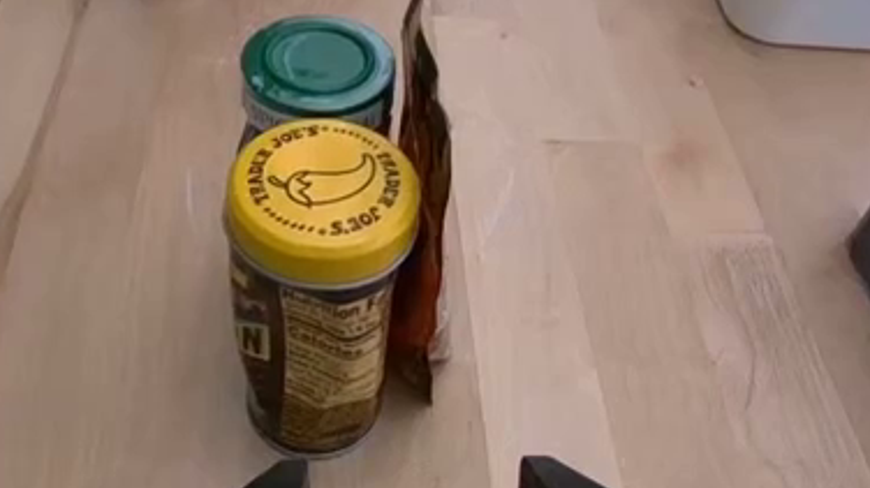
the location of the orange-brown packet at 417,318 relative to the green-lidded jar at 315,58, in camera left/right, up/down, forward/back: 0.03 m right, 0.07 m down and 0.01 m forward
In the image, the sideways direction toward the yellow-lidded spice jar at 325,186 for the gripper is left.
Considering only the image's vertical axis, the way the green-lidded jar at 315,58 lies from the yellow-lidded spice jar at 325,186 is up.
